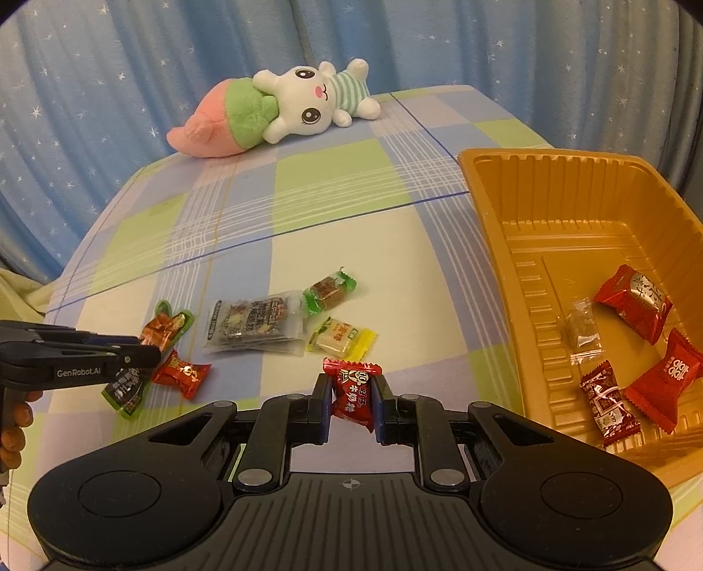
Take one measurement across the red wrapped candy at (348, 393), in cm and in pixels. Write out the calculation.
Real size ≈ 2.5 cm
Edges: (345, 419), (353, 361)
Size in pixels = √((353 - 345)² + (419 - 361)²) = 59 px
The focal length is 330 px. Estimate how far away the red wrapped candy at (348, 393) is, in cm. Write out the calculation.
Distance = focal length × real size / size in pixels = 330 × 2.5 / 59 = 14.0 cm
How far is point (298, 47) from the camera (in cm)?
51.7
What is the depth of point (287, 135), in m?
0.50
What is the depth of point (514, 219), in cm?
26.9
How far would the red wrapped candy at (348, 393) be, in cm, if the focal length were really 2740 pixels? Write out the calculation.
Distance = focal length × real size / size in pixels = 2740 × 2.5 / 59 = 116.1 cm
